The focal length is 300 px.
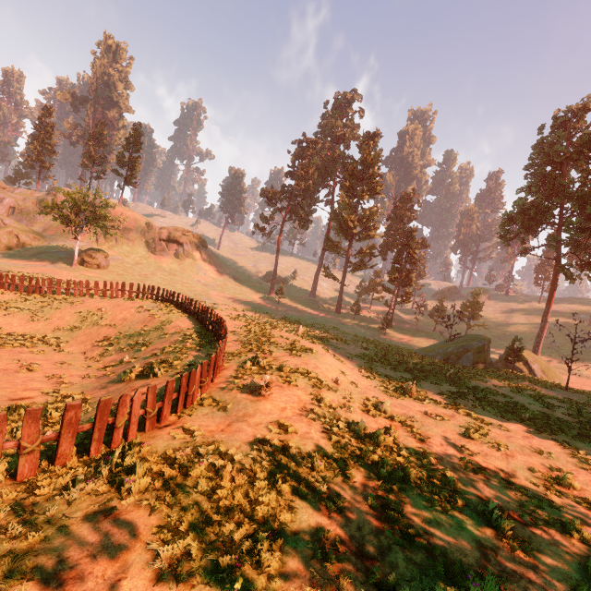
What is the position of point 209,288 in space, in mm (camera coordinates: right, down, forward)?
(-13870, -1113, 47469)

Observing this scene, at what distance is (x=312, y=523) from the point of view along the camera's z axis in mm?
5887

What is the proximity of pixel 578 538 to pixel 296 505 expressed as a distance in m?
6.90

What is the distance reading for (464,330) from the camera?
58.0 metres

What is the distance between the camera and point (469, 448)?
10.7 meters

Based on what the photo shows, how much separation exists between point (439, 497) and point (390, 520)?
79.9 inches

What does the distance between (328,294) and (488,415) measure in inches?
2280

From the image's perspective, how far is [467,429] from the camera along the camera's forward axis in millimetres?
12219

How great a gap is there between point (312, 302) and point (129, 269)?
103ft

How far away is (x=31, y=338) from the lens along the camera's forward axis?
17609 mm

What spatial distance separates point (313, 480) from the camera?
6.98m

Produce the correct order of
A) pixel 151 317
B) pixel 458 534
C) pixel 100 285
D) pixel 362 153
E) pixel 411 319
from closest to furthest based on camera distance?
1. pixel 458 534
2. pixel 151 317
3. pixel 100 285
4. pixel 362 153
5. pixel 411 319

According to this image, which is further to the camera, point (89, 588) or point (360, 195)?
point (360, 195)

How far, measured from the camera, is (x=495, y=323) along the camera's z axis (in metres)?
59.6

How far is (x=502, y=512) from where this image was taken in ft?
23.3

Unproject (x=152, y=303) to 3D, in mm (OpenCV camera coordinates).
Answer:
(-10079, 554, 20875)

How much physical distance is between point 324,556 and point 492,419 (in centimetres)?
1268

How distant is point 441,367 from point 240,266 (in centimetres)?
5968

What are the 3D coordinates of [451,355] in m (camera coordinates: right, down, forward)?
(15.25, 5.93, 28.95)

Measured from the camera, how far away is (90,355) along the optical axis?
1656 cm

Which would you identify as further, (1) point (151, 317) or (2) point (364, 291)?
(2) point (364, 291)

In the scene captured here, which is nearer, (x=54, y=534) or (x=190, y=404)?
(x=54, y=534)

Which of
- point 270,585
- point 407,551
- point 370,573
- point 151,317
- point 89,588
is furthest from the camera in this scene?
point 151,317
